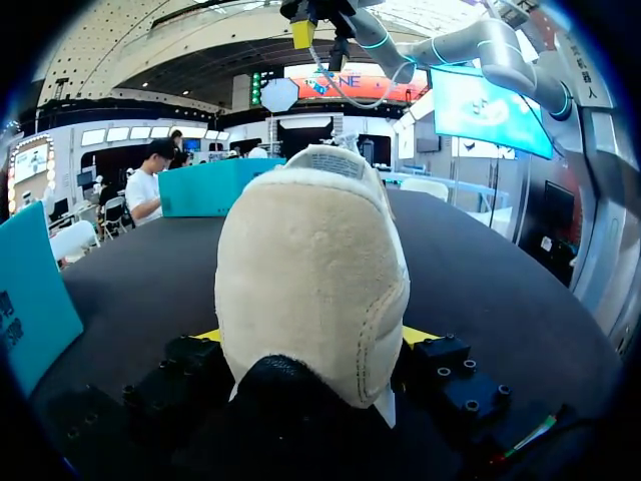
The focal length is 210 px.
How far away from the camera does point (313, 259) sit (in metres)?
0.061

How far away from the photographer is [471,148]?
10.056ft

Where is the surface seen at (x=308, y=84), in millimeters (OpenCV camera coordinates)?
(-306, -5149, 5365)

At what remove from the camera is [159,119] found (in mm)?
4728

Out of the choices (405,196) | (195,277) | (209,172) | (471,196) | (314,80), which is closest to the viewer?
(195,277)

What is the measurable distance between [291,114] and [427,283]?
7632 mm

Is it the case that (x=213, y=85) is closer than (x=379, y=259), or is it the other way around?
(x=379, y=259)

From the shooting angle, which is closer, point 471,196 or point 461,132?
point 461,132

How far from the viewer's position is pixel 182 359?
63 mm

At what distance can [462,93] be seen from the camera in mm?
1022

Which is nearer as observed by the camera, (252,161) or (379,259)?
(379,259)

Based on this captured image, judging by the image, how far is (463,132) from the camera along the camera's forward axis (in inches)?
45.74

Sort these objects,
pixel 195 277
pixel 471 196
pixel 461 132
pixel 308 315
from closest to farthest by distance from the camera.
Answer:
pixel 308 315
pixel 195 277
pixel 461 132
pixel 471 196

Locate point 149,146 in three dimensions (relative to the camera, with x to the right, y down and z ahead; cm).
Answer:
(-127.9, -74.7, 109.1)

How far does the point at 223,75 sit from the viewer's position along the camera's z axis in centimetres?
484.7

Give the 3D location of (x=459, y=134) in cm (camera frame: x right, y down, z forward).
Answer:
(107.6, -84.6, 119.3)

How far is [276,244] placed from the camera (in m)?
0.062

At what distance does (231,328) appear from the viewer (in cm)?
6.6

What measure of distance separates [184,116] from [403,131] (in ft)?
25.680

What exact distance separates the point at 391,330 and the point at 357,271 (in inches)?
1.00

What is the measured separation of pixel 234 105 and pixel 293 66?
2.604 m

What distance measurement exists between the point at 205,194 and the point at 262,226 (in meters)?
0.496

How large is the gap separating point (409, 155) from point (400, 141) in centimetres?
66.3
